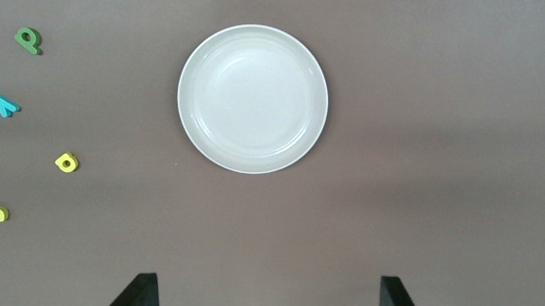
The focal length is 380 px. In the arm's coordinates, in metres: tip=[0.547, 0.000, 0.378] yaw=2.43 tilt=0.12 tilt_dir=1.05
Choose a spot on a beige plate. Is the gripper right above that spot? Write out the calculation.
Beige plate: at (253, 100)
Spot straight below the gripper: (280, 127)
Error right in the image ≈ -0.036 m
Error up in the image ≈ 0.039 m
Image right, in the arm's axes = (cos(yaw), sin(yaw)) = (cos(2.43), sin(2.43)) = (-0.757, 0.653)
Image up, in the arm's axes = (-sin(yaw), cos(yaw)) = (-0.653, -0.757)
Move = error right * image right + error up * image up = -0.036 * (-0.757, 0.653) + 0.039 * (-0.653, -0.757) = (0.002, -0.053) m
New position = tip + move = (0.547, 0.000) + (0.002, -0.053) = (0.549, -0.053) m
Distance to move = sqrt(0.002^2 + (-0.053)^2) = 0.053 m
Lined up (within 0.02 m)? 0.053 >= 0.02, so no
